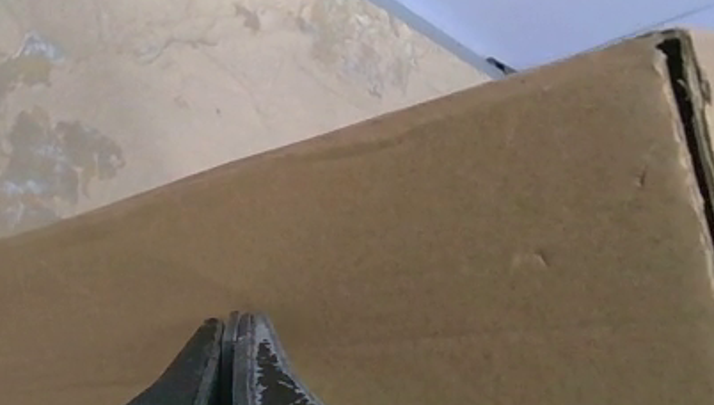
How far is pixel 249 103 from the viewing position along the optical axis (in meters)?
0.450

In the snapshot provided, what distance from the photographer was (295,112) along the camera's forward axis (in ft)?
1.599

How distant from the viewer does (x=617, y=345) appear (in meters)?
0.114

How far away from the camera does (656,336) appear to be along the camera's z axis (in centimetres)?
11.1

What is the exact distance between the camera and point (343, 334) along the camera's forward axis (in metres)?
0.137

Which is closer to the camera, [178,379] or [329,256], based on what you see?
[178,379]

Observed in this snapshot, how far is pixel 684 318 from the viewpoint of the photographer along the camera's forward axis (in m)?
0.109

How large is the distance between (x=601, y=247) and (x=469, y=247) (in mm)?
20

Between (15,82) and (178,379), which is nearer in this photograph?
(178,379)

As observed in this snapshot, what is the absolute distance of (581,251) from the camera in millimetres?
115

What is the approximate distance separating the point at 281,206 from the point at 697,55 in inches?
2.84

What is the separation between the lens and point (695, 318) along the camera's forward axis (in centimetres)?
10.9

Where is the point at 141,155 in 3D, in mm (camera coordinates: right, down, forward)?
(-108, -23, 370)

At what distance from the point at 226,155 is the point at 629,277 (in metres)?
0.332

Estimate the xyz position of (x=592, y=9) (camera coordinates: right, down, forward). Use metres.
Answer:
(0.222, -0.185, 0.755)

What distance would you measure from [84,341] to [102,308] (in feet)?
0.038

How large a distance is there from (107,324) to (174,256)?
2.8 cm

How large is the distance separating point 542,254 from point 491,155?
17mm

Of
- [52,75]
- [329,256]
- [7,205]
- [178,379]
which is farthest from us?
[52,75]

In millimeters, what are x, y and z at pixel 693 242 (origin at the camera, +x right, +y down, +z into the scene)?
(45, 5, 107)

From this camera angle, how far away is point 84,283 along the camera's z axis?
0.172 m

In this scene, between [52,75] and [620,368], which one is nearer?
[620,368]

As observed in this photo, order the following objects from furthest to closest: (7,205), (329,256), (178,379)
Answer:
1. (7,205)
2. (329,256)
3. (178,379)
